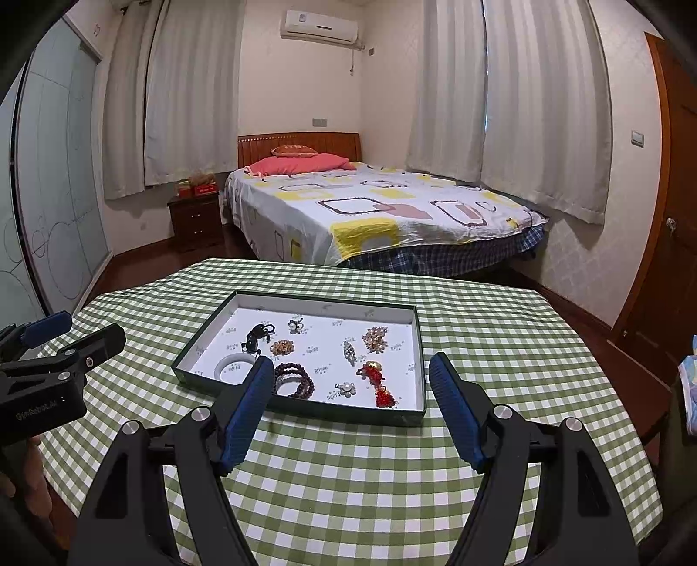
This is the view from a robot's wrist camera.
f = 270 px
(1) I'm checking: the point at (284, 99) further than 13 ft from the camera?
Solution: no
(2) Please report the distance between the lens and the point at (391, 390).
Solution: 1.1 ft
(3) distance from camera to the point at (309, 137)?
Solution: 7.9 ft
(4) How far is the point at (284, 99) from the point at (309, 137)?
Solution: 1.7 ft
(5) Depth of the point at (169, 226) from the viewer?
Solution: 6.8 ft
(6) What is the distance between the camera and the point at (393, 105)?
Solution: 7.0 ft
(7) In this picture, how far from the camera is the point at (248, 468)?
Solution: 0.7 ft
